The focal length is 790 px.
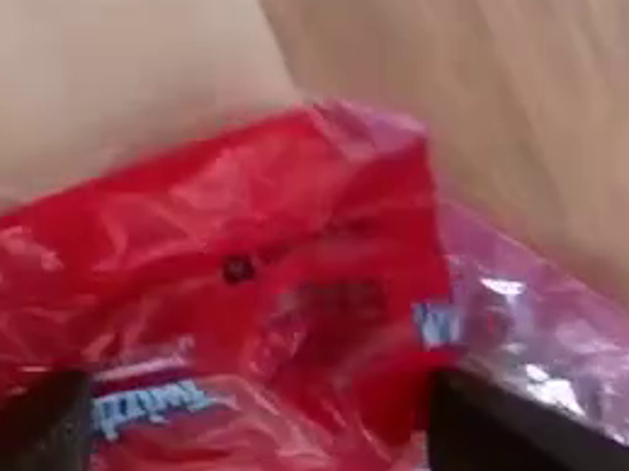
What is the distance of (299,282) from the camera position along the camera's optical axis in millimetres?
105

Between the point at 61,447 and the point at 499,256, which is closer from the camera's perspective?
the point at 61,447

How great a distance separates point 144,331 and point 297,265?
0.02 m

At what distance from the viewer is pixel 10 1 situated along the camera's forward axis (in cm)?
8.5

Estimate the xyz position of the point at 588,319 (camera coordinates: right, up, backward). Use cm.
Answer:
(3.8, -1.2, -11.7)

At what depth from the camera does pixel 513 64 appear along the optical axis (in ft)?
0.33

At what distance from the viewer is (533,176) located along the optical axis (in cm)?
10.8

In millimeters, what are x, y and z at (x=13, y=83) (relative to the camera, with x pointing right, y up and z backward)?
(-36, 18, -89)

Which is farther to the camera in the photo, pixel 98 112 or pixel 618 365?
pixel 618 365

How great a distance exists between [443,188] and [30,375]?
2.38 inches

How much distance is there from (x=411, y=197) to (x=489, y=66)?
18mm

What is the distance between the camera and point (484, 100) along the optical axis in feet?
0.33

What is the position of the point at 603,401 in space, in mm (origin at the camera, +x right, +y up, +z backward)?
(41, -24, -121)

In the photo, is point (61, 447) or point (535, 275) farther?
point (535, 275)

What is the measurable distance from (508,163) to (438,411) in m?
0.03

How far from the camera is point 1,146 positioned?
0.303ft

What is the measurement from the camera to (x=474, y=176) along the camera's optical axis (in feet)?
0.35

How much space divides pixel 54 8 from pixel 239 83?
0.91 inches

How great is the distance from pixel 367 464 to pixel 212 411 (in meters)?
0.03

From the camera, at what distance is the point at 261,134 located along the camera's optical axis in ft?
0.32

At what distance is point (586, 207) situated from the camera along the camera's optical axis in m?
0.11
